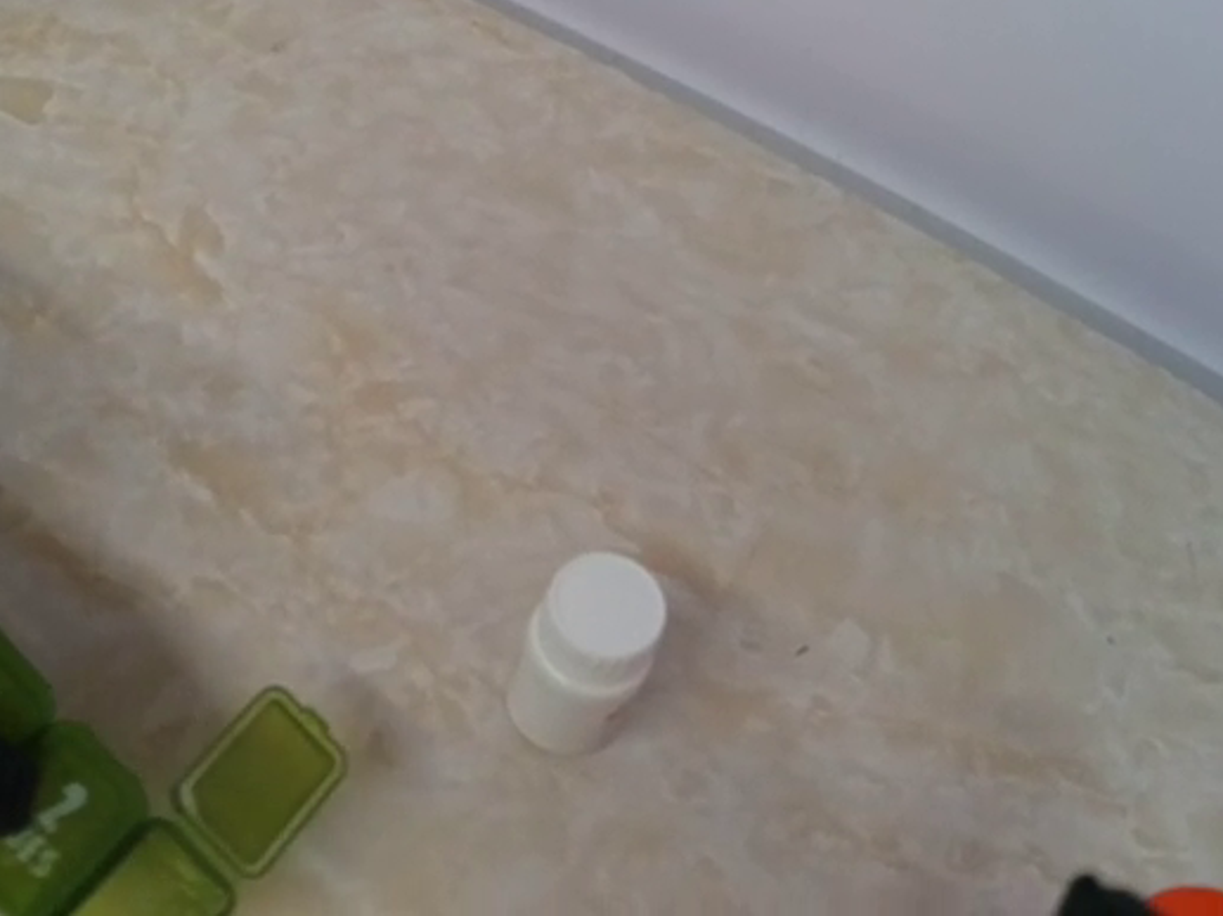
The small white bottle — how wide is it in reality? A rough figure will do. 0.03 metres.
What's the distance from my viewpoint to the small white bottle? A rough figure will do. 0.28 metres.
